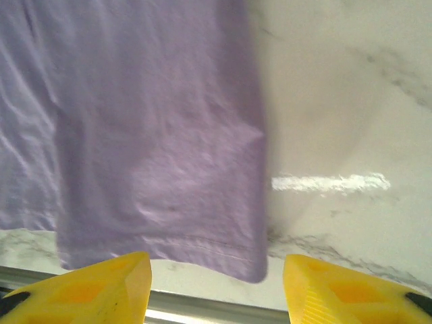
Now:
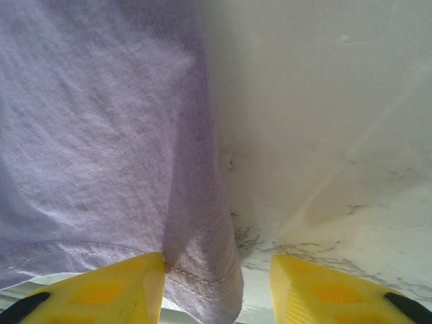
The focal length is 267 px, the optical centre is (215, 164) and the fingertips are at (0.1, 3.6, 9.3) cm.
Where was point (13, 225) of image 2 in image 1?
[118, 220]
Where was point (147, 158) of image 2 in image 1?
[226, 179]
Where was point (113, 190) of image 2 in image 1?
[196, 198]
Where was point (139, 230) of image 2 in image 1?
[208, 223]
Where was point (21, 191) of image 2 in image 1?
[135, 196]
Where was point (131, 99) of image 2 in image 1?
[227, 148]
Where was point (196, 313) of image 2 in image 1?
[239, 275]
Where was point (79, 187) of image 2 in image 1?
[175, 195]
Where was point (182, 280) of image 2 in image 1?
[234, 251]
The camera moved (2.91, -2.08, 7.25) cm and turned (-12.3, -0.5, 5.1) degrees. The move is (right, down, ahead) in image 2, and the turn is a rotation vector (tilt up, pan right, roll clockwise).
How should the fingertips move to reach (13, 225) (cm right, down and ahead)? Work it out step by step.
Same point in image 1: (118, 220)
Lens distortion: small
Without the rotation = (118, 220) rotated by (12.3, 0.5, -5.1) degrees = (126, 170)
Parallax in x = 126 - 13 = 113 px
Pixels from centre = 126 - 215 = -89 px
Depth = (focal length × move right - pixels from centre × move ahead) / parallax = (267 × 2.91 - (-89) × 7.25) / 113 = (776.97 - (-645.25)) / 113 = 1422.22 / 113 = 12.6 cm
Right of the camera ≈ -9.7 cm
Down from the camera ≈ 2.9 cm
Offset = (right, down, depth) - fingertips = (-9.7, 2.9, 12.6) - (0.1, 3.6, 9.3) = (-9.8, -0.7, 3.3) cm
Would the fingertips close on that exact spot? no
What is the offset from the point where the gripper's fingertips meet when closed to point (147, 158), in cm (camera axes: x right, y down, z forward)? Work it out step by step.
Same point in image 1: (226, 179)
Lens distortion: small
Without the rotation = (226, 179) rotated by (12.3, 0.5, -5.1) degrees = (227, 120)
Parallax in x = 227 - 147 = 80 px
Pixels from centre = 227 - 215 = 12 px
Depth = (focal length × move right - pixels from centre × move ahead) / parallax = (267 × 2.91 - 12 × 7.25) / 80 = (776.97 - 87) / 80 = 689.97 / 80 = 8.6 cm
Right of the camera = (x - centre x) × depth / focal length = (147 - 215) × 8.6 / 267 = -2.2 cm
Down from the camera = (y - centre y) × depth / focal length = (158 - 164) × 8.6 / 267 = -0.2 cm
Offset = (right, down, depth) - fingertips = (-2.2, -0.2, 8.6) - (0.1, 3.6, 9.3) = (-2.3, -3.8, -0.7) cm
Would the fingertips close on that exact spot? no
